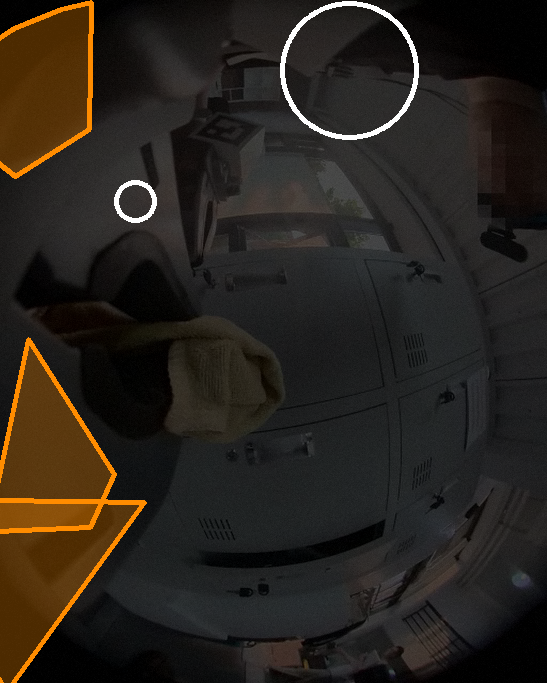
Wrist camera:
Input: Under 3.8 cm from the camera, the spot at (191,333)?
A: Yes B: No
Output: B
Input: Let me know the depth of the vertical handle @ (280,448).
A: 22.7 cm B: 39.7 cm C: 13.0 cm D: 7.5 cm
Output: A
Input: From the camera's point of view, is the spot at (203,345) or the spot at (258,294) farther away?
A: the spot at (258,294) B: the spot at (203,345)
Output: A
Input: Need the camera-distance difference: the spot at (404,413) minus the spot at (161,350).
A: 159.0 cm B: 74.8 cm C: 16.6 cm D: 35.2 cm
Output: C
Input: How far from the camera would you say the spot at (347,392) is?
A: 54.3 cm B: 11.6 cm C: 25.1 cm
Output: C
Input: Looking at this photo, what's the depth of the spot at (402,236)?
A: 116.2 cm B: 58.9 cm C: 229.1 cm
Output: A
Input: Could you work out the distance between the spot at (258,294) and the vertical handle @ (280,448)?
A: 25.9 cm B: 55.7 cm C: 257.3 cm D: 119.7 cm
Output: A
